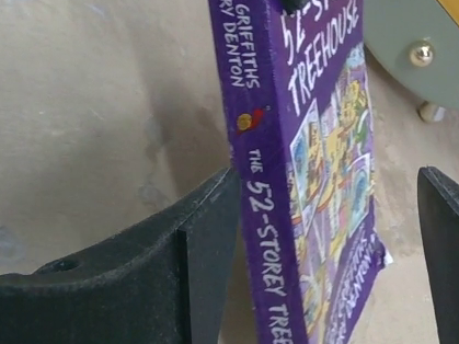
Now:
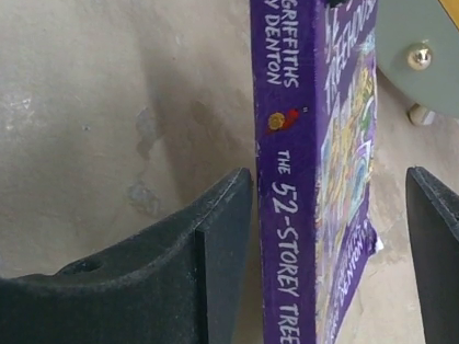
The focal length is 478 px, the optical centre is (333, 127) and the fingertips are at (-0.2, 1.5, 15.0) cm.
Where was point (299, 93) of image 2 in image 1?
[261, 93]
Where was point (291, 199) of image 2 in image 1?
[267, 197]
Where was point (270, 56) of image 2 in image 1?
[231, 60]
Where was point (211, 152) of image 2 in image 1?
[217, 154]
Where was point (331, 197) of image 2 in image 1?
[316, 199]
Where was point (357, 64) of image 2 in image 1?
[341, 75]
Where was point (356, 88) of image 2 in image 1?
[343, 99]
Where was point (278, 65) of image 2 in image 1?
[240, 68]
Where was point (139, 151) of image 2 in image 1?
[148, 155]
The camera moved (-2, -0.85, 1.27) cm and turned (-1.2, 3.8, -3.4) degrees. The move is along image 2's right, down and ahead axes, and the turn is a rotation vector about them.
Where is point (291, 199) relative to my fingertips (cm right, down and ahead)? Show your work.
Match in image 1: (267, 197)
Lens distortion: small
Corrected for the turn = (267, 197) rotated by (1.2, -3.8, 3.4) degrees = (231, 183)
Parallax in x = 231 - 291 = -60 px
Pixels from centre = 231 - 333 = -102 px
Depth = (focal length · move right - pixels from centre · move ahead) / parallax = (478 · (-2) - (-102) · 1.27) / (-60) = (-956 - (-129.54)) / (-60) = -826.46 / (-60) = 13.8 cm
Right of the camera = (x - centre x) · depth / focal length = (291 - 333) · 13.8 / 478 = -1.2 cm
Down from the camera = (y - centre y) · depth / focal length = (199 - 127) · 13.8 / 478 = 2.1 cm
From the fingertips = (right, down, depth) - fingertips = (-1.2, 2.1, 13.8) - (-0.2, 1.5, 15.0) = (-1.0, 0.6, -1.2) cm
Is that point where the fingertips would close? yes
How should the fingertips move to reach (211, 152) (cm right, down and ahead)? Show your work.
Match in image 1: (217, 154)
Lens distortion: small
Corrected for the turn = (217, 154) rotated by (1.2, -3.8, 3.4) degrees = (182, 136)
Parallax in x = 182 - 211 = -29 px
Pixels from centre = 182 - 333 = -151 px
Depth = (focal length · move right - pixels from centre · move ahead) / parallax = (478 · (-2) - (-151) · 1.27) / (-29) = (-956 - (-191.77)) / (-29) = -764.23 / (-29) = 26.4 cm
Right of the camera = (x - centre x) · depth / focal length = (211 - 333) · 26.4 / 478 = -6.7 cm
Down from the camera = (y - centre y) · depth / focal length = (152 - 127) · 26.4 / 478 = 1.4 cm
From the fingertips = (right, down, depth) - fingertips = (-6.7, 1.4, 26.4) - (-0.2, 1.5, 15.0) = (-6.5, -0.1, 11.4) cm
Is that point where the fingertips would close? no
